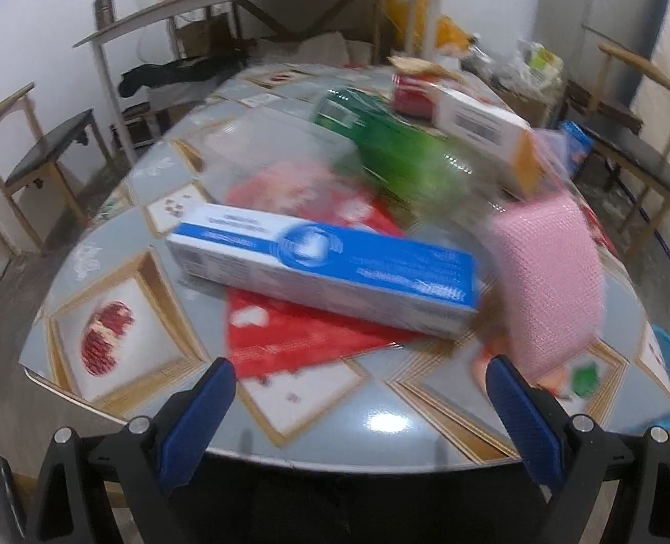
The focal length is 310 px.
[request] Depth reading at the red wrapper at pixel (289, 332) (inches)?
[reply] 7.6
[request] Guess how far the pink sponge at pixel (547, 281) is from the lens. Give it in inches.
[reply] 6.0
[request] Of pixel (489, 429) and the green bottle at pixel (396, 149), which lies nearer to the camera?
[reply] pixel (489, 429)
[request] Along the viewing direction, how far away is pixel (180, 413) (inches)?
[reply] 2.9
[request] How far is pixel (119, 164) from where the picture was taken (inches)?
[reply] 52.0
